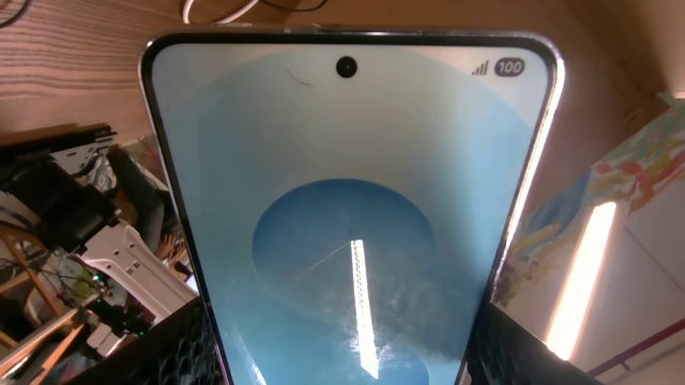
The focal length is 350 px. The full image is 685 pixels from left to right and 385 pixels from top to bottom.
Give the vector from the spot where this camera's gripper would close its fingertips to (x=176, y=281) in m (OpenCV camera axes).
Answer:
(-0.213, 0.080, 0.348)

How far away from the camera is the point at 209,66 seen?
0.190ft

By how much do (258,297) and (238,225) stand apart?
0.021 meters

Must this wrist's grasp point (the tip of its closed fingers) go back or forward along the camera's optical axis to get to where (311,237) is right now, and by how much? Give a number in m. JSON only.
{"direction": "back", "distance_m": 0.020}

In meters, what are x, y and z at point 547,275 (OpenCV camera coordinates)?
(1.543, 0.620, 2.600)

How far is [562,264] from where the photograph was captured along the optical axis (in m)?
2.574

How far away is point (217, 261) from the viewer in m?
0.079

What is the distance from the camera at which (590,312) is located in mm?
2534

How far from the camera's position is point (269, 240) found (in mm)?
76

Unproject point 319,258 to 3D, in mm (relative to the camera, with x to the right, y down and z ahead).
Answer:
(-5, 15, 78)

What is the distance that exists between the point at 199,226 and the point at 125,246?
446 millimetres

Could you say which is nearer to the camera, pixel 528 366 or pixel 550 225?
pixel 528 366

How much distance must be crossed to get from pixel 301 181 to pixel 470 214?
3.5 centimetres

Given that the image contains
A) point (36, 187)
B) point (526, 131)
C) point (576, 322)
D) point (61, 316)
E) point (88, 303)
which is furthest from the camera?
point (576, 322)

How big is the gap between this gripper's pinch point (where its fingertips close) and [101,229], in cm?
46.5

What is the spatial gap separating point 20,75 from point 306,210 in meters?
0.463

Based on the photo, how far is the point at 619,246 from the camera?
2.537 m

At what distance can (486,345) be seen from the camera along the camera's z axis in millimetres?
85

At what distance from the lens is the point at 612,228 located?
256.6 cm

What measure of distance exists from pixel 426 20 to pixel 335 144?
2.612ft

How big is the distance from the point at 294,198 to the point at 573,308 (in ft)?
9.694

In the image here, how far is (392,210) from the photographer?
2.81 inches

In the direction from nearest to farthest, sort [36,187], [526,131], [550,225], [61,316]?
1. [526,131]
2. [36,187]
3. [61,316]
4. [550,225]

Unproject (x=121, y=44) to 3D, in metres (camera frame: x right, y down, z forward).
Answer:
(-0.289, -0.195, 0.448)

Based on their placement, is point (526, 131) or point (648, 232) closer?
point (526, 131)

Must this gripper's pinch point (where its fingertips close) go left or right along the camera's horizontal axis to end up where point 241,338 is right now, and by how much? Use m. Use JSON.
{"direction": "left", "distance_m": 0.026}
